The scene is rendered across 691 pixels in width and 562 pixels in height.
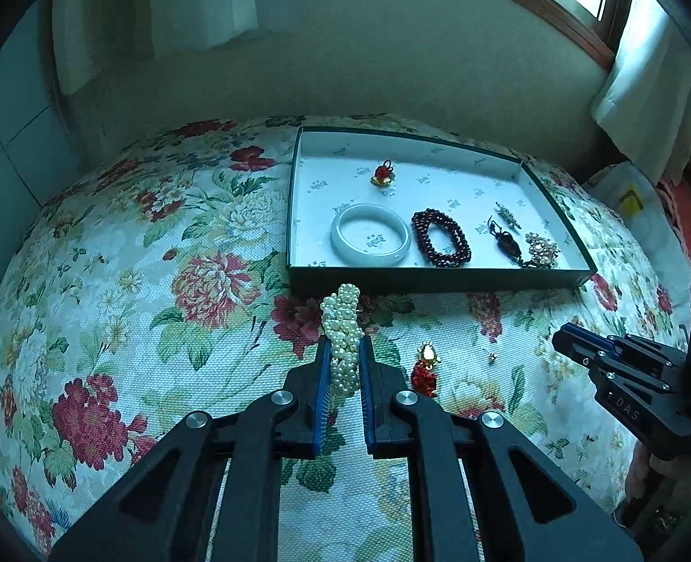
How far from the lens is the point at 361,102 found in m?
0.456

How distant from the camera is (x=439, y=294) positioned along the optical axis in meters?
0.217

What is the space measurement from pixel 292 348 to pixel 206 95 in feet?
1.623

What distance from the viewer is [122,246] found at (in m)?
0.206

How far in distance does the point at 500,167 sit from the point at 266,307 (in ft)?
1.230

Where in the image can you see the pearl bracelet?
(343,333)

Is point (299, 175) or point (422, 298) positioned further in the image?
point (299, 175)

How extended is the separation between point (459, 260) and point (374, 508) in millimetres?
202

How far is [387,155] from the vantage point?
1.057ft

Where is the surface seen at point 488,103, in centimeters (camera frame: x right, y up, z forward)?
(31.9, 39.3, 46.0)

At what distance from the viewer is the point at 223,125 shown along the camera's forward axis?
15.38 inches

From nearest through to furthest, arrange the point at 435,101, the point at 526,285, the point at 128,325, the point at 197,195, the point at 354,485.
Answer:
the point at 354,485
the point at 128,325
the point at 526,285
the point at 197,195
the point at 435,101

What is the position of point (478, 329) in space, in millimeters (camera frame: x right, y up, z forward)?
(106, -39, 202)

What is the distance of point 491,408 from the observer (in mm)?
165

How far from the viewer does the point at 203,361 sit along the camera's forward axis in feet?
0.536

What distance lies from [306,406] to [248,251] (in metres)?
0.171

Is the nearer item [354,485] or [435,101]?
[354,485]

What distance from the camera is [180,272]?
199mm
